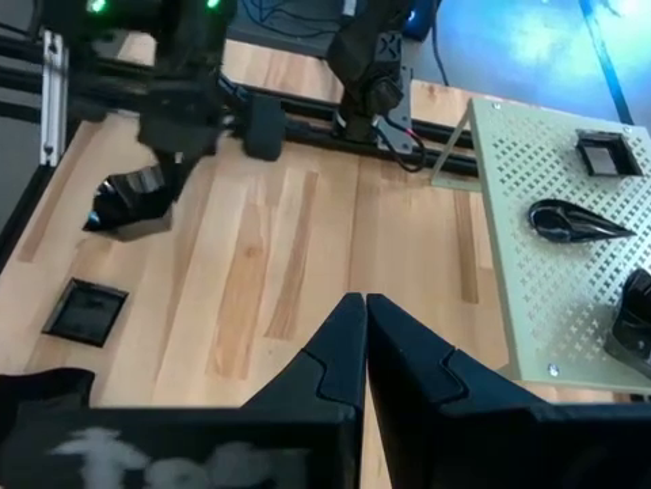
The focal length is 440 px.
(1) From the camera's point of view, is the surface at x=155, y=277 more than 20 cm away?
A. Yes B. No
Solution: A
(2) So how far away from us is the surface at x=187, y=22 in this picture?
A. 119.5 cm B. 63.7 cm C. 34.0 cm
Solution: C
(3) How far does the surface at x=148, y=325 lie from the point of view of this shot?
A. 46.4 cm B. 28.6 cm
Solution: A
